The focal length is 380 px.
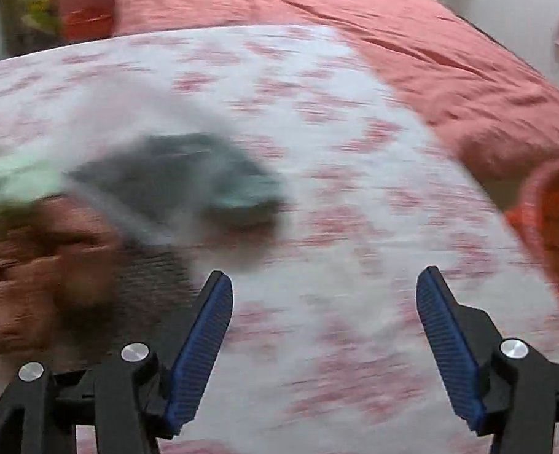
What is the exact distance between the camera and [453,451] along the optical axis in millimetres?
144

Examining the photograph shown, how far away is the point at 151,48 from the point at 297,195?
0.251 metres

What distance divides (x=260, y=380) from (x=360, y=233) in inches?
4.24

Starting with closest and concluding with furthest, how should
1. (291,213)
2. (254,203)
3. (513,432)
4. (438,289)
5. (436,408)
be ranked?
(513,432)
(438,289)
(436,408)
(254,203)
(291,213)

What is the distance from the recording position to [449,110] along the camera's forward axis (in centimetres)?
78.4

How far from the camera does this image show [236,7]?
3.644ft

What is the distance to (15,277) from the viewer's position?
137 millimetres

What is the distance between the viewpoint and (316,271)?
0.206 m

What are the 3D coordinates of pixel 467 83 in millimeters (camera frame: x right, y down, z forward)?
(514, -387, 895)

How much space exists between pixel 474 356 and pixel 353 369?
11.0 centimetres

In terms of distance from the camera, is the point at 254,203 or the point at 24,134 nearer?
the point at 254,203

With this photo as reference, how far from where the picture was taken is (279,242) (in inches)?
8.51

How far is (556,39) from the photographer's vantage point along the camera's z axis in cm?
181.6

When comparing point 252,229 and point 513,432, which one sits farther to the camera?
point 252,229

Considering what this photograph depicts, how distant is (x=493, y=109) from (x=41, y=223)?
975mm

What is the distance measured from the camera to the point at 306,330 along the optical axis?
18.4 cm

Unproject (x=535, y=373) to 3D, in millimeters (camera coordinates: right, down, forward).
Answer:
(50, 32, 60)
